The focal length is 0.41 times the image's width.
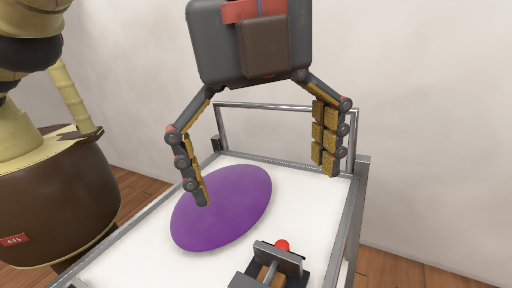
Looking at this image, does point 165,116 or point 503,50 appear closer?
point 503,50

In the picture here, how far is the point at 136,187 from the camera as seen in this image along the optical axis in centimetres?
221.8

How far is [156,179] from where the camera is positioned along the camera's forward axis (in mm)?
2300

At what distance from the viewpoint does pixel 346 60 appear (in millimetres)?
942

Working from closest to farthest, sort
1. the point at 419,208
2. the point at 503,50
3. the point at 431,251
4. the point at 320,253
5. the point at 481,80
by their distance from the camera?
the point at 320,253
the point at 503,50
the point at 481,80
the point at 419,208
the point at 431,251

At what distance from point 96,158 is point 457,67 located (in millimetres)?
1308

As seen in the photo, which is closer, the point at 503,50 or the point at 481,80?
the point at 503,50

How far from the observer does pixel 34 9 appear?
265mm

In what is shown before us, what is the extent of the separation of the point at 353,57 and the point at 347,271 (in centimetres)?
83.6

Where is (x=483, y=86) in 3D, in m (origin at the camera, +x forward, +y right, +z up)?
(0.773, 0.795, 0.201)

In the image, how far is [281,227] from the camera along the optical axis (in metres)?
0.504

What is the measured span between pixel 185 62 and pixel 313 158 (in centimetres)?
132.8

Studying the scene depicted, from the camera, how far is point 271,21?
137 millimetres

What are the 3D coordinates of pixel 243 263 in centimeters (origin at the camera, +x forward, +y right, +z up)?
(43.8, -2.5, -23.7)

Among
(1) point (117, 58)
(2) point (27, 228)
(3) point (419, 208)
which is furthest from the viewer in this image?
(1) point (117, 58)

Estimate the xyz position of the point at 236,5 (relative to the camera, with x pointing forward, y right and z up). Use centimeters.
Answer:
(14.1, -1.2, 8.8)

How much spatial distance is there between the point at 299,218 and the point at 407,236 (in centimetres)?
103.4

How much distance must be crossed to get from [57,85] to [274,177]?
702 mm

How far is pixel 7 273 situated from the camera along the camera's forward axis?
4.947 feet

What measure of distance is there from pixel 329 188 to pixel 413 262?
42.42 inches

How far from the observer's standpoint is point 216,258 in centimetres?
45.6

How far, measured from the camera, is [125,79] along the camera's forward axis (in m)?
1.766

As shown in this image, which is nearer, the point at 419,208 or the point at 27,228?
the point at 27,228
